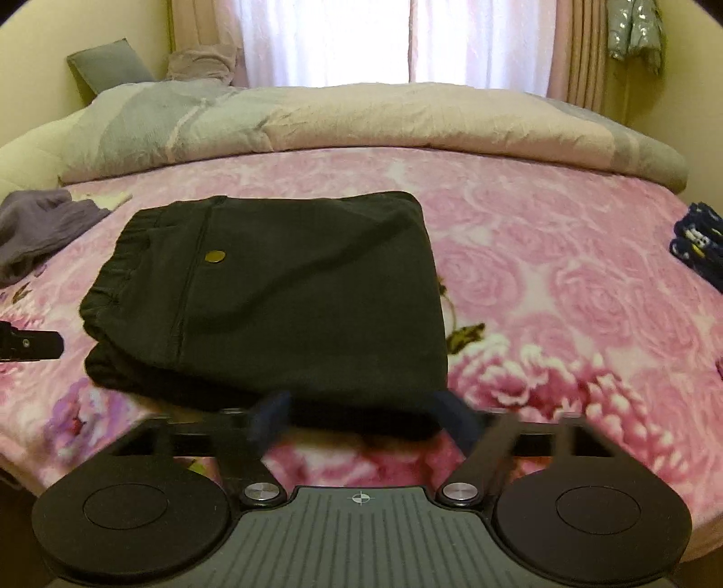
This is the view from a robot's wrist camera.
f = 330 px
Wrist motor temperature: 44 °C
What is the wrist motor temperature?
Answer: 44 °C
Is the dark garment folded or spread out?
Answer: Folded
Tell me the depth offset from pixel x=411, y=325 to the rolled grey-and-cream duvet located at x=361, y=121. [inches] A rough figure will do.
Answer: Approximately 17 inches
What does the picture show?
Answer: A gripper faces a bed with a pink floral cover, where a folded dark garment lies in front of a rolled duvet and a curtained window.
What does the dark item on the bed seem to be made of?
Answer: It seems to be made of woven fabric.
